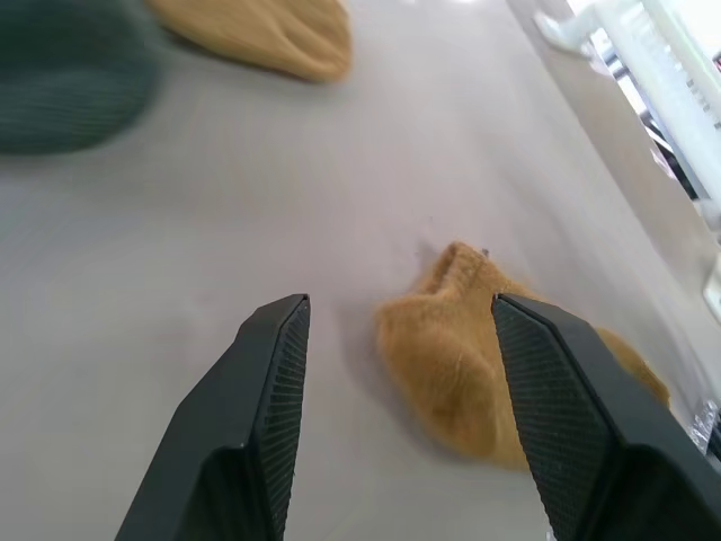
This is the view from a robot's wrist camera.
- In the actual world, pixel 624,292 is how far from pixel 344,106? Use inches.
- 9.5 in
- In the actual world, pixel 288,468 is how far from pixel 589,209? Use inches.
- 13.3 in
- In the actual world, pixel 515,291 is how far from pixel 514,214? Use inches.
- 2.6 in
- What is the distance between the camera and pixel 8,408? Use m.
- 0.090 m
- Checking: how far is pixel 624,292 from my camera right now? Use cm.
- 31.4 cm
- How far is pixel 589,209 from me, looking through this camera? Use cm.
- 34.2 cm
